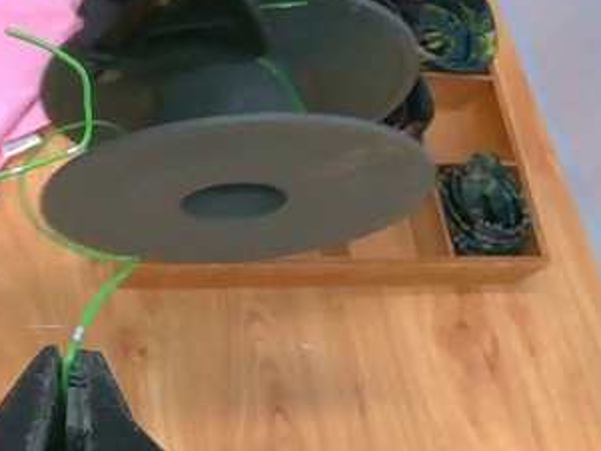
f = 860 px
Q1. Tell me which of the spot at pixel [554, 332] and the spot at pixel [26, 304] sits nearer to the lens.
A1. the spot at pixel [26, 304]

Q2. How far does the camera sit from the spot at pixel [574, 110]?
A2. roughly 850 millimeters

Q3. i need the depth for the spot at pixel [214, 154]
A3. roughly 387 millimeters

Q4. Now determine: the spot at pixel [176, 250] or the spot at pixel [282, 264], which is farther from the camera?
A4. the spot at pixel [282, 264]

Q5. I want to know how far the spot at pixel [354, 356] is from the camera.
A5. roughly 689 millimeters

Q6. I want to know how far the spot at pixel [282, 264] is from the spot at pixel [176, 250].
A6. roughly 177 millimeters

